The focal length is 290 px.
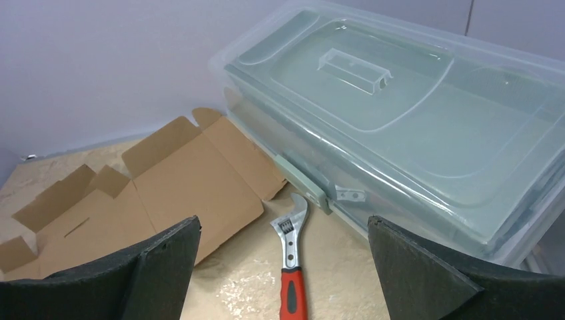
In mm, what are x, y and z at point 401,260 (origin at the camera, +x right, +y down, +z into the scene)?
(42, 35, 106)

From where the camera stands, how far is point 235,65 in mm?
393

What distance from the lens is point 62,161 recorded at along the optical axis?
76.8 cm

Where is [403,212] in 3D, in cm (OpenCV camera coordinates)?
(9.2, 3.8, 22.9)

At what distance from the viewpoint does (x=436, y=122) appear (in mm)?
239

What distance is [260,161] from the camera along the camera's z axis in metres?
0.56

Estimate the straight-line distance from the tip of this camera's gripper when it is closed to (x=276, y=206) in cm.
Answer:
34.6

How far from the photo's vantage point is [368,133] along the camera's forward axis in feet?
0.83

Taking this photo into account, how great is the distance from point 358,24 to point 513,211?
0.879ft

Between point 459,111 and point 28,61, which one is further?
point 28,61

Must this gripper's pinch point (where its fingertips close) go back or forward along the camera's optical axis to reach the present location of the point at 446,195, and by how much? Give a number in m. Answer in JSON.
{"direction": "forward", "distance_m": 0.054}

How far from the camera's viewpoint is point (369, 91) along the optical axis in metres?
0.28

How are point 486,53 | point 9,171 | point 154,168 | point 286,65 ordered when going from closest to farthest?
point 486,53 → point 286,65 → point 154,168 → point 9,171

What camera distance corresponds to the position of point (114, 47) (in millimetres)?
562

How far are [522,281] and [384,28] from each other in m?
0.34

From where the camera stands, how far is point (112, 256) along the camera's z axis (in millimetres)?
91

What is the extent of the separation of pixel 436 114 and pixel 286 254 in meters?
0.28

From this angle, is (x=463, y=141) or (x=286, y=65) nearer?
(x=463, y=141)

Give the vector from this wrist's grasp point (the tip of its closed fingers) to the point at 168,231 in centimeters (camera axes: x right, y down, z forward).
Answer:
(-4.7, 0.2, -3.0)

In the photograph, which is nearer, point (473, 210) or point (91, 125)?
point (473, 210)

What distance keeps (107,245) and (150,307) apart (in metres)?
0.56

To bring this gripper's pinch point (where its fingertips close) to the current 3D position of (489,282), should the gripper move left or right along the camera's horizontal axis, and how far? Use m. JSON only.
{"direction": "right", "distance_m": 0.044}

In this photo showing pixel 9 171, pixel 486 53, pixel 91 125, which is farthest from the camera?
pixel 9 171

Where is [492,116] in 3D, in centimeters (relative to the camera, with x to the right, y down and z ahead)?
(16.2, -3.8, 22.7)

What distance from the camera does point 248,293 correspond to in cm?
42.1

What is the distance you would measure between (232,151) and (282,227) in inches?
8.66

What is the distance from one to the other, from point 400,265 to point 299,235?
342 millimetres
